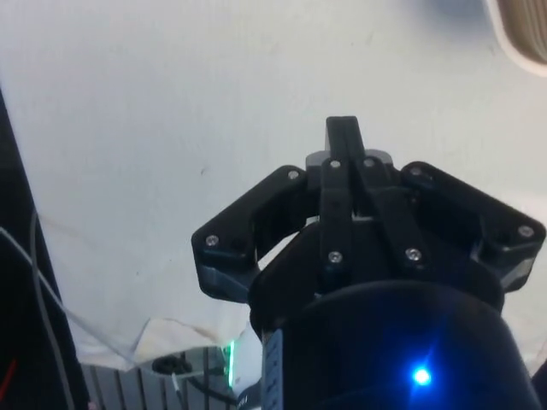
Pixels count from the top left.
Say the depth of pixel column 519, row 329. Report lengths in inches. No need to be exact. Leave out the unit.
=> 33
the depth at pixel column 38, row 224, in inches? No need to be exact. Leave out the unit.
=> 29
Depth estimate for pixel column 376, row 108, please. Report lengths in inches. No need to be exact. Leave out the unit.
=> 24
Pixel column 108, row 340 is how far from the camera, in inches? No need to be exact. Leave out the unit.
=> 35
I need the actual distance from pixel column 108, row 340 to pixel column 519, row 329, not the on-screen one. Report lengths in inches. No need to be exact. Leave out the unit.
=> 27
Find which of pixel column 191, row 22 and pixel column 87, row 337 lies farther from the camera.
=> pixel column 87, row 337
